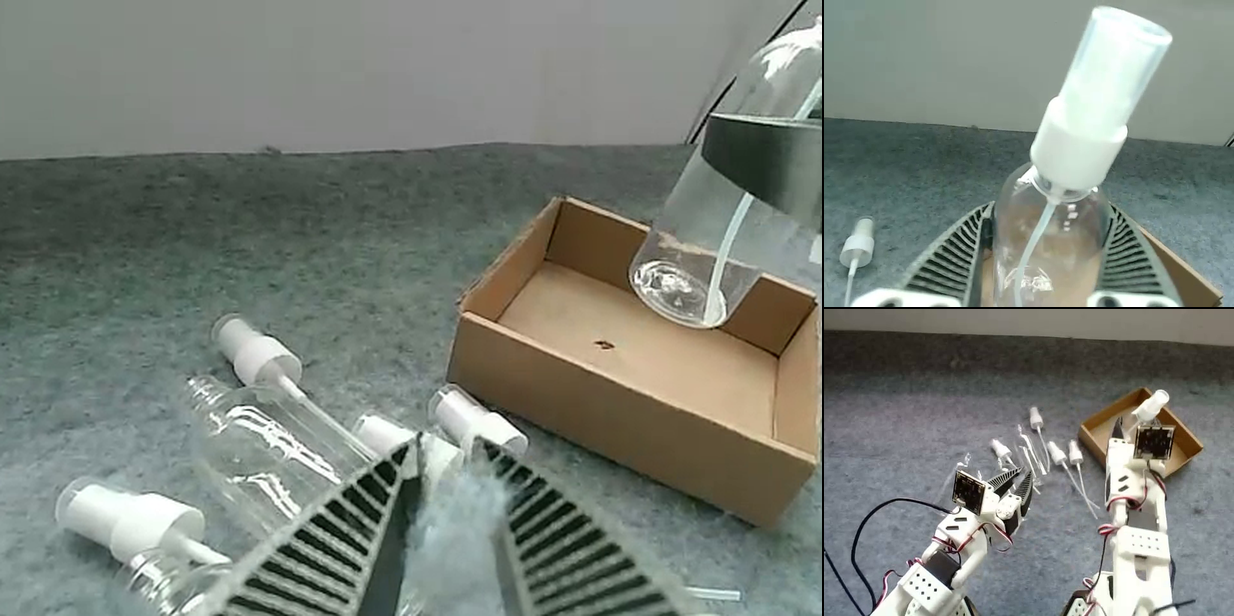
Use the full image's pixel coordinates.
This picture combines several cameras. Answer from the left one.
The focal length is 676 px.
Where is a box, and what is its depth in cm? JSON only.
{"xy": [611, 407], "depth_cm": 27.8}
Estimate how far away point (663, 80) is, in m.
0.584
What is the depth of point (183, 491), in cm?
23.6
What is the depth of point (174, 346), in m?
0.292
